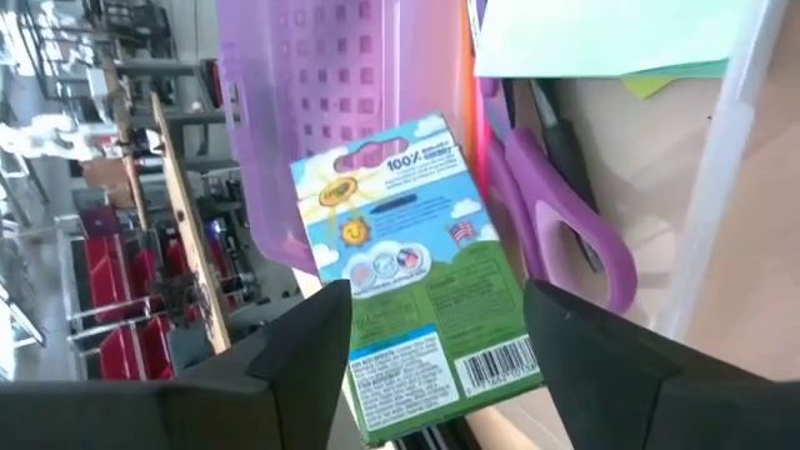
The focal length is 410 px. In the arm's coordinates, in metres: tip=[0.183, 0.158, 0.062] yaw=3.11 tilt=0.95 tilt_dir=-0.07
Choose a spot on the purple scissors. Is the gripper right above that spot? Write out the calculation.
Purple scissors: pixel (558, 221)
Going straight down, the gripper lands at: (592, 243)
Gap right in the image ≈ -0.006 m
Gap up in the image ≈ 0.010 m
Image right, in the arm's axes = (cos(yaw), sin(yaw)) = (cos(3.11), sin(3.11)) = (-1.000, 0.032)
Image up, in the arm's axes = (-sin(yaw), cos(yaw)) = (-0.032, -1.000)
Move = gap right × image right + gap up × image up = -0.006 × (-1.000, 0.032) + 0.010 × (-0.032, -1.000) = (0.006, -0.010) m
New position = tip + move = (0.183, 0.158) + (0.006, -0.010) = (0.189, 0.148) m
Length of the move = √(0.006² + (-0.010)²) = 0.012 m
Lined up (within 0.02 m)? 0.012 < 0.02, so yes
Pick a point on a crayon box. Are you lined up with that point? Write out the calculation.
Crayon box: pixel (413, 270)
Going straight down, the gripper lands at: (592, 243)
Gap right in the image ≈ -0.035 m
Gap up in the image ≈ -0.008 m
Image right, in the arm's axes = (cos(yaw), sin(yaw)) = (cos(3.11), sin(3.11)) = (-1.000, 0.032)
Image up, in the arm's axes = (-sin(yaw), cos(yaw)) = (-0.032, -1.000)
Move = gap right × image right + gap up × image up = -0.035 × (-1.000, 0.032) + (-0.008) × (-0.032, -1.000) = (0.035, 0.007) m
New position = tip + move = (0.183, 0.158) + (0.035, 0.007) = (0.218, 0.165) m
Length of the move = √(0.035² + 0.007²) = 0.036 m
Lined up (within 0.02 m)? 0.036 ≥ 0.02, so no
